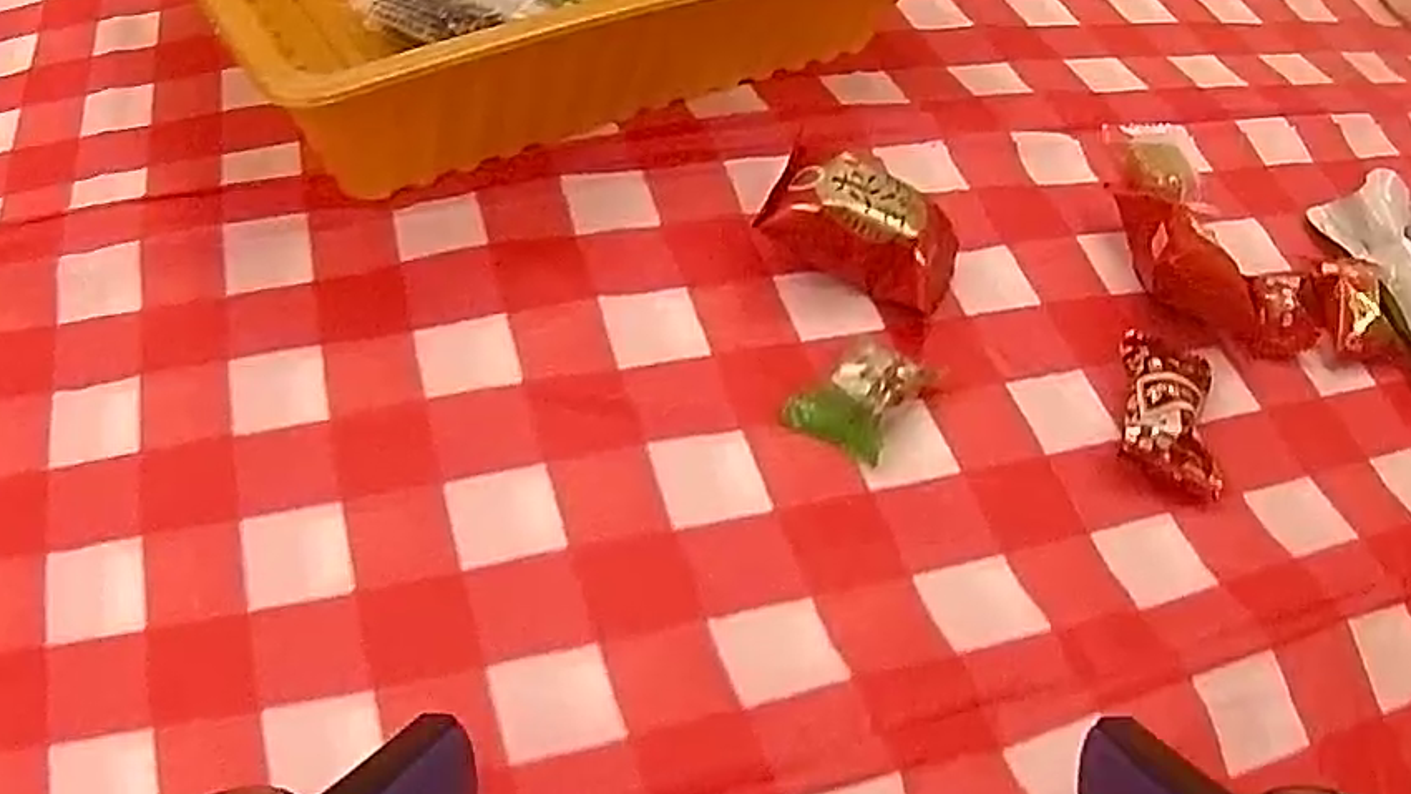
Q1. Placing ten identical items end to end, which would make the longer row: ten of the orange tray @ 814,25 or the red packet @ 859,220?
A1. the orange tray

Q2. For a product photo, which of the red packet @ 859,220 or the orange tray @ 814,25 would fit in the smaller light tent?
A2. the red packet

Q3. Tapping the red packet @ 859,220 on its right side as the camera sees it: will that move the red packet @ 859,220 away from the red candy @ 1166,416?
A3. yes

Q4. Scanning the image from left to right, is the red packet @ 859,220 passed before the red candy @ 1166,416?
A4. yes

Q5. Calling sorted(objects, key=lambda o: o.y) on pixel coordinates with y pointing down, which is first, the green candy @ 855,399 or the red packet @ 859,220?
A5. the red packet

